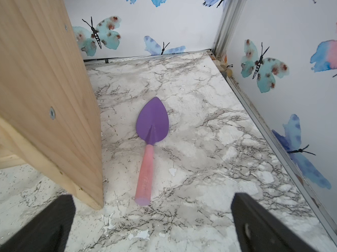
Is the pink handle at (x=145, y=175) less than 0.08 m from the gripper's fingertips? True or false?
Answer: false
